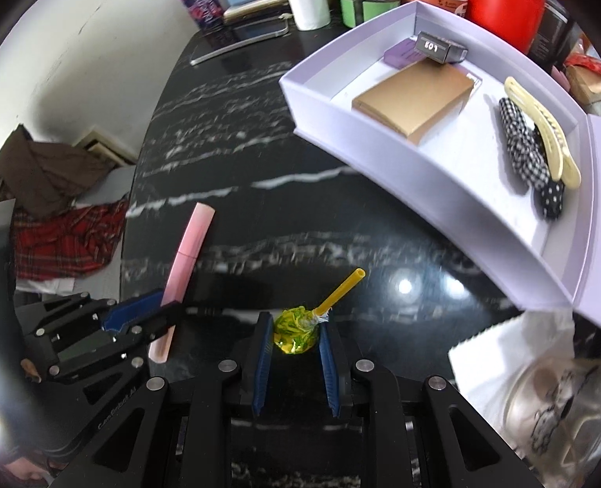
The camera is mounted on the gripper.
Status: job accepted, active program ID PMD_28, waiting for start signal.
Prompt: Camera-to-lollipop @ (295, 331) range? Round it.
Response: Estimated at 11 cm.

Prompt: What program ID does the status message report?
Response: PMD_28

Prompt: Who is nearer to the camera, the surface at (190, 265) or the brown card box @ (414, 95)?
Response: Going with the brown card box @ (414, 95).

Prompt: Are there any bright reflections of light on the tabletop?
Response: Yes, small bright spots

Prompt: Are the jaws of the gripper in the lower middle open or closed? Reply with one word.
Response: Open

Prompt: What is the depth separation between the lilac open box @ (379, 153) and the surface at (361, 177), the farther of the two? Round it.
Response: Close to 4 cm.

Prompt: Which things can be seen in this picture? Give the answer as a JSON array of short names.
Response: ["lollipop", "pink pen-like stick", "lilac open box", "gold-brown box", "cream hair clip", "black and white patterned fabric", "phone", "white paper", "clear cup", "black marble table", "robot grippers"]

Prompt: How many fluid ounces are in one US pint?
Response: 16 fluid ounces

